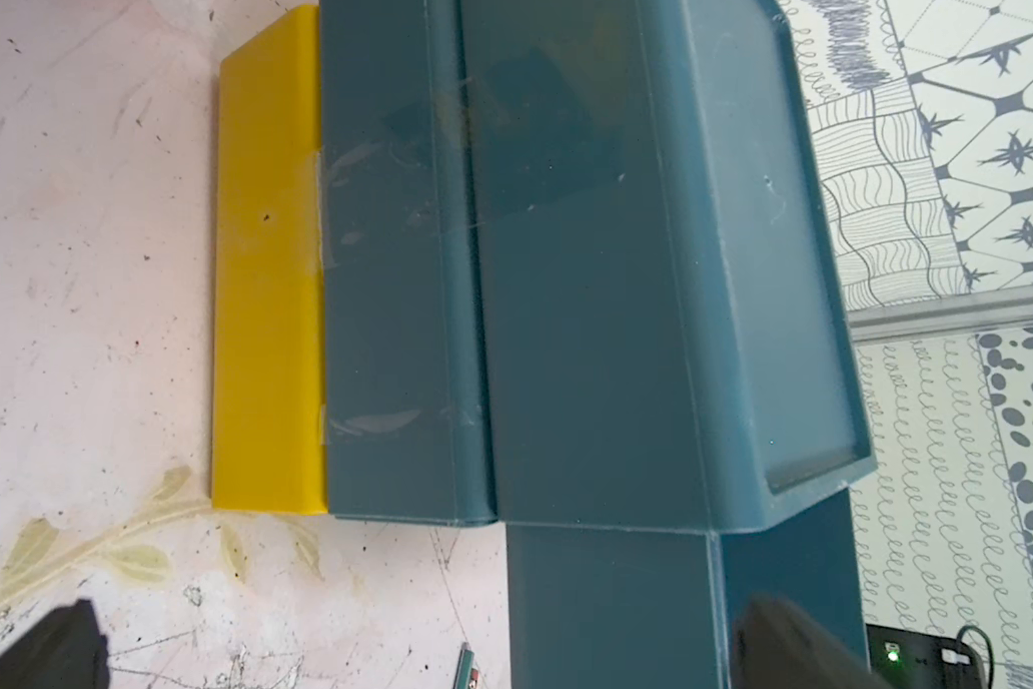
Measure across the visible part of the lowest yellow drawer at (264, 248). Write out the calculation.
True size ≈ 19.5 cm
Edges: (261, 33), (269, 510)
Size in the image = √((269 - 261)² + (510 - 33)²) = 477 px
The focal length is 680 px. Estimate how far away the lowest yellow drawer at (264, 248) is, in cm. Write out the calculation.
Distance = focal length · true size / size in the image = 680 · 19.5 / 477 = 27.8 cm
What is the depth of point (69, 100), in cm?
28.5
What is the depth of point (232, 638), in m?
0.294
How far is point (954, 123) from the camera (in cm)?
56.9
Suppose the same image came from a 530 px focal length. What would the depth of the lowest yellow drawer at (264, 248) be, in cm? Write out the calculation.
Distance = focal length · true size / size in the image = 530 · 19.5 / 477 = 21.7 cm
